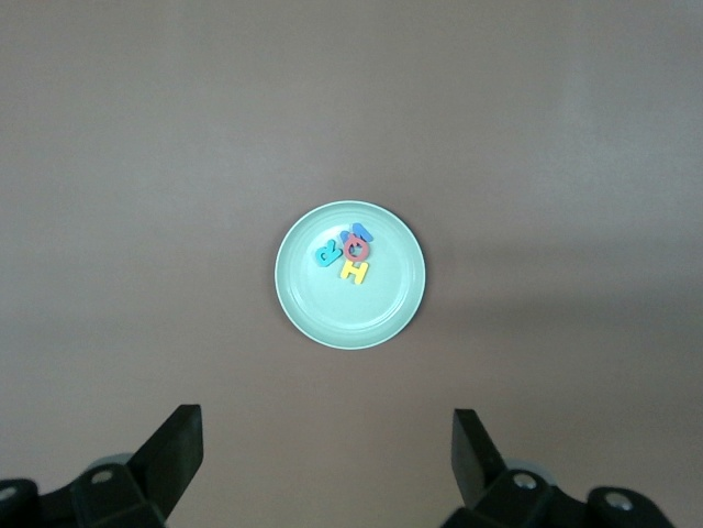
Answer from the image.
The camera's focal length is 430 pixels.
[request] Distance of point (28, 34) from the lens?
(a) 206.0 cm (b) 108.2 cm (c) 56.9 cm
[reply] (c) 56.9 cm
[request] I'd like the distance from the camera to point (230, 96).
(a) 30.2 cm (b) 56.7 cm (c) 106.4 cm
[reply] (b) 56.7 cm
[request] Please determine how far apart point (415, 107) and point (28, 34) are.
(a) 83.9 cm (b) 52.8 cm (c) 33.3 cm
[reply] (b) 52.8 cm
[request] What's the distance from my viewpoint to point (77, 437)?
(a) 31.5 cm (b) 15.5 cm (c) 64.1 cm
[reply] (c) 64.1 cm
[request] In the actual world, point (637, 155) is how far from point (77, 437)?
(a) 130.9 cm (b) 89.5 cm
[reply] (b) 89.5 cm
